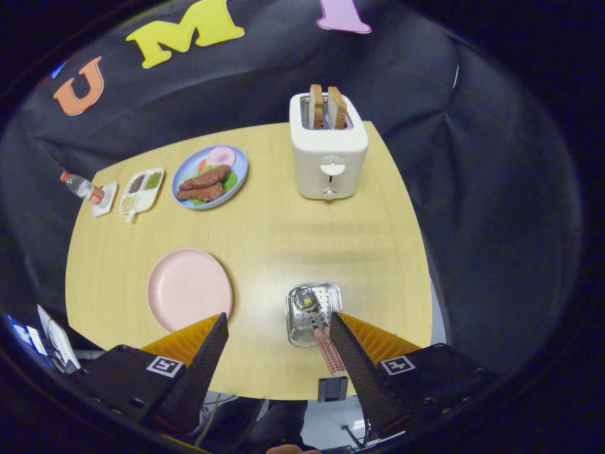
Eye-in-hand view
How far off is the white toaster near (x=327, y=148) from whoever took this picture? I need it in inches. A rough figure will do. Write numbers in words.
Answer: Eleven inches.
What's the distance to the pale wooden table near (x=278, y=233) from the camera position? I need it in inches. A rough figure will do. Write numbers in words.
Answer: Fifteen inches.
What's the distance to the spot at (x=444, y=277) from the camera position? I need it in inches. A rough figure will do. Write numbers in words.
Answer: Twenty-five inches.
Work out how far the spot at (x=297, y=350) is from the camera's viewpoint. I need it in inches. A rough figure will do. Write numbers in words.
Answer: Eleven inches.
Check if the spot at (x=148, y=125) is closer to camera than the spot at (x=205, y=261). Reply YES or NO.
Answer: NO.
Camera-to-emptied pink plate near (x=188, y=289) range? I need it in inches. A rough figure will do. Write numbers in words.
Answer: Thirteen inches.
